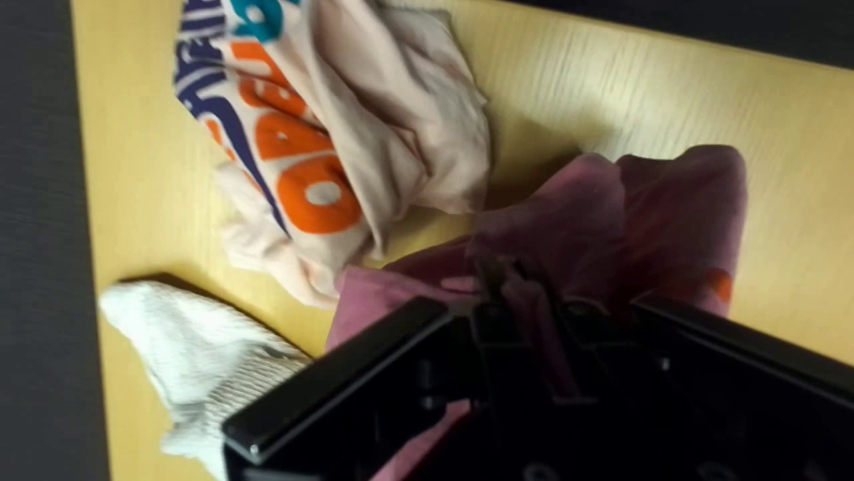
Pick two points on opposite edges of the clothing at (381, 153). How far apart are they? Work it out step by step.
True size ~ 16.9 cm
Opposite edges: (227, 153), (488, 153)
Apparent size = 488 - 227 = 261 px
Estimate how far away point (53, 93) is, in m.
1.154
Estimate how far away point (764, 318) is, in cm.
36.7
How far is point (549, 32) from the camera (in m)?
0.318
